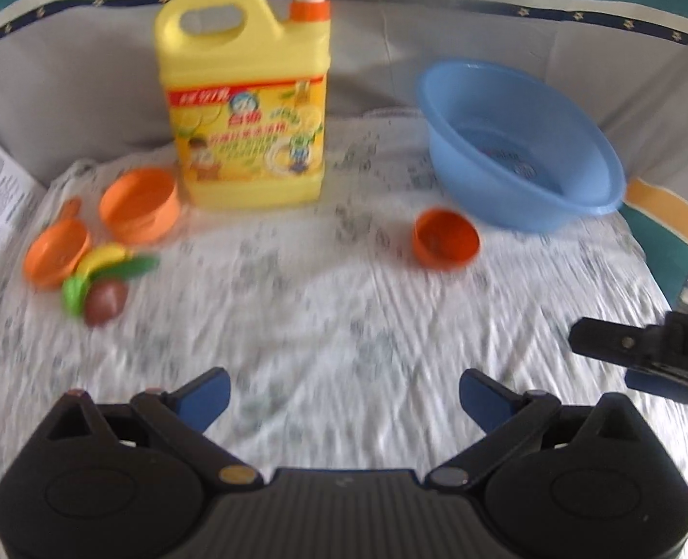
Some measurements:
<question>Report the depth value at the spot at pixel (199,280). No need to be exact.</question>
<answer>32 cm</answer>
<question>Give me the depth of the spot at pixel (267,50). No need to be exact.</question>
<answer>24 cm</answer>
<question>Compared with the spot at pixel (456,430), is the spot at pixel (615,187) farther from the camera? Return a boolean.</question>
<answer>true</answer>
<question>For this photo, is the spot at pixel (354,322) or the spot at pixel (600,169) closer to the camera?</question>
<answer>the spot at pixel (354,322)</answer>
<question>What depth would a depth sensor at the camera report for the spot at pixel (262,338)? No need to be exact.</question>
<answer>29 cm</answer>
